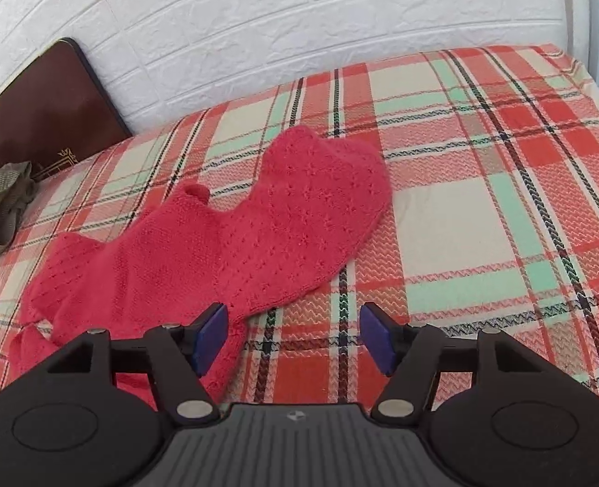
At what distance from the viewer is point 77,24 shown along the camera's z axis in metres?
0.40

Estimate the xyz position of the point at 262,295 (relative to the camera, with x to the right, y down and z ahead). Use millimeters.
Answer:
(-25, 35, 228)

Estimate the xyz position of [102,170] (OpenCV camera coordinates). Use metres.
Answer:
(-0.336, -0.121, 0.505)

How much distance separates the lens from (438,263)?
0.21m

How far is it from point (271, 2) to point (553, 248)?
17.73 inches

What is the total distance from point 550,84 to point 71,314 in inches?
21.50

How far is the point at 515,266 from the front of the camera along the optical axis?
18.4 cm

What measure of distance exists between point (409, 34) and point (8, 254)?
0.79m

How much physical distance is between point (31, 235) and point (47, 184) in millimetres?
208

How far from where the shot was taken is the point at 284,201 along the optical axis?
0.24 meters

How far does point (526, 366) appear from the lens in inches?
2.69

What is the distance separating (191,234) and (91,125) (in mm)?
479

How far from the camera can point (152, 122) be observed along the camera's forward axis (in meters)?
0.56

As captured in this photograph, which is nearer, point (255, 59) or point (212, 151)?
point (212, 151)

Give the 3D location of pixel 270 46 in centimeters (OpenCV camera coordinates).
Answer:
(-4.2, -29.0, 44.6)

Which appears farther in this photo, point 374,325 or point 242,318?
point 242,318

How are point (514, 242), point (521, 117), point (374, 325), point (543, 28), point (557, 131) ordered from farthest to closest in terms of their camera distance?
1. point (543, 28)
2. point (521, 117)
3. point (557, 131)
4. point (514, 242)
5. point (374, 325)

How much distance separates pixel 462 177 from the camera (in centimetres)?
24.1

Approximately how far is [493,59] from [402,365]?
40.5 centimetres

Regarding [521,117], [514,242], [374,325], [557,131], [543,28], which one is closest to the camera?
[374,325]

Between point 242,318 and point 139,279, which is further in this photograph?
point 139,279

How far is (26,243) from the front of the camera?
1.541ft

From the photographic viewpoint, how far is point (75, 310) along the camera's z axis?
0.28 m
